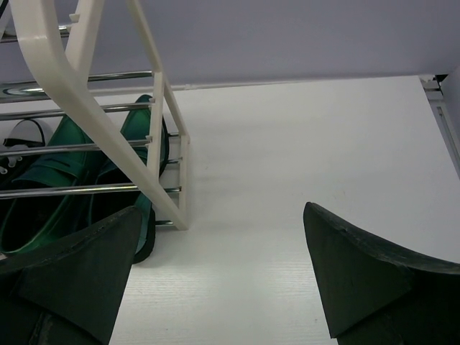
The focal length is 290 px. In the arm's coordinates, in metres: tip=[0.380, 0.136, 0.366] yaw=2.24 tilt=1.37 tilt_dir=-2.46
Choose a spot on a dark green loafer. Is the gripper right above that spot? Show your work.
Dark green loafer: at (36, 221)
Spot straight below the gripper: (246, 289)
Gap right in the image ≈ -0.299 m
Gap up in the image ≈ 0.086 m
Image right, in the arm's axes = (cos(yaw), sin(yaw)) = (cos(2.24), sin(2.24)) = (-0.620, 0.784)
Image up, in the arm's axes = (-sin(yaw), cos(yaw)) = (-0.784, -0.620)
Move = gap right × image right + gap up × image up = -0.299 × (-0.620, 0.784) + 0.086 × (-0.784, -0.620) = (0.118, -0.288) m
Target = tip + move = (0.380, 0.136) + (0.118, -0.288) = (0.498, -0.152) m
Distance to move = √(0.118² + (-0.288)²) = 0.311 m
Lined up (within 0.02 m)? 0.311 ≥ 0.02, so no
